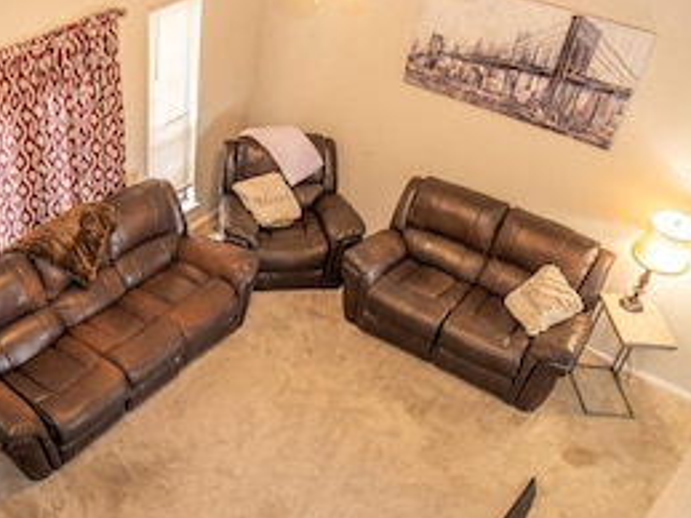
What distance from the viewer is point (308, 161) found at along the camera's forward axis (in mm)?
6793

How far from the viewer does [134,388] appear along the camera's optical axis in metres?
5.06

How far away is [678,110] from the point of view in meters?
5.58

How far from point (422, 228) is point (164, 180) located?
207 centimetres

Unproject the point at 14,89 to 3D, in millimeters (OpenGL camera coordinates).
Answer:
(-2061, 1060, -4769)

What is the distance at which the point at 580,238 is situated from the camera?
6.08 metres

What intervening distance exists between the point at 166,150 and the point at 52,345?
7.17ft

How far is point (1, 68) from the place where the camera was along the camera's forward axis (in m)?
4.64

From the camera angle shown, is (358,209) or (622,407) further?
(358,209)

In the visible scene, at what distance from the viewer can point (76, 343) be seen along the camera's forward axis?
16.8 ft

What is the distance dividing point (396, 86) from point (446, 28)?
0.61 metres

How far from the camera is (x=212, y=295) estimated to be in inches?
227

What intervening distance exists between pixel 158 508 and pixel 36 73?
9.29 ft

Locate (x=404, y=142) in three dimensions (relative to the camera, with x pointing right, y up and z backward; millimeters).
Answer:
(409, 906, -6700)

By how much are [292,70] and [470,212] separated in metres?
1.97

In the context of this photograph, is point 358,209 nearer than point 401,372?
No

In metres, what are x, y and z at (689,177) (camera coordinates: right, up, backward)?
(2.12, 0.49, -5.70)

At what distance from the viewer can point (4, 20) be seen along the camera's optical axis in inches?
184

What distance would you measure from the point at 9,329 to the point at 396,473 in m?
2.68

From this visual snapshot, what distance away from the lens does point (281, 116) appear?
722 cm
